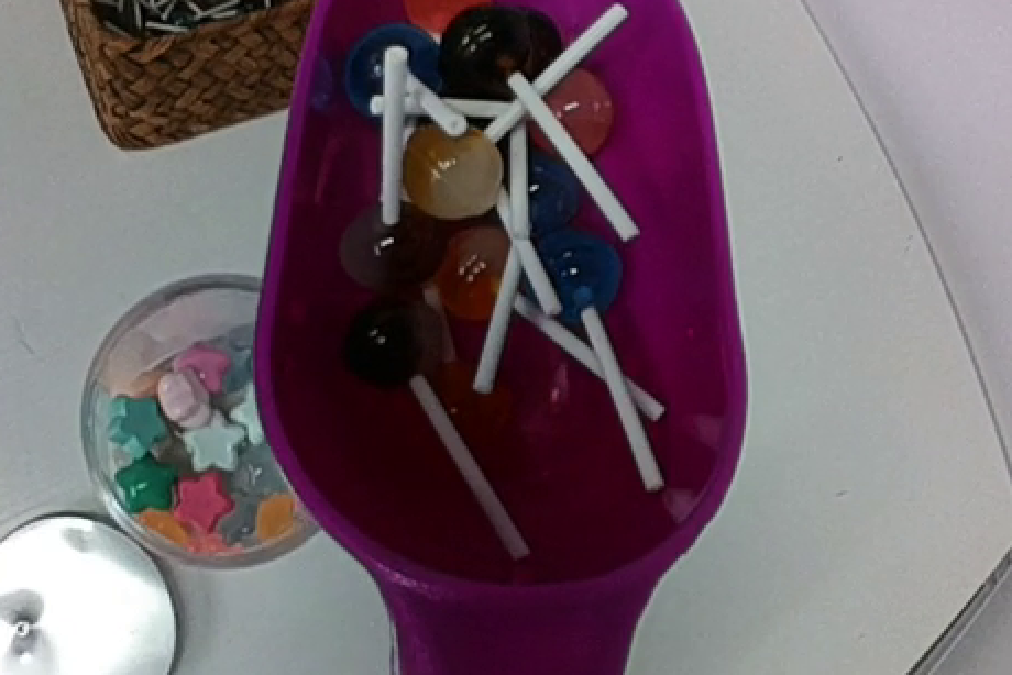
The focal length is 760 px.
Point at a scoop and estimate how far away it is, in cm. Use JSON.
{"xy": [511, 647], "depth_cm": 6.5}
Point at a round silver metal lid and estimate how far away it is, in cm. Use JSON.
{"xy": [71, 618], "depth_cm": 25.6}
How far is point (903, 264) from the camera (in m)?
0.47
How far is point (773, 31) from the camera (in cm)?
46.0
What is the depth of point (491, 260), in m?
0.10
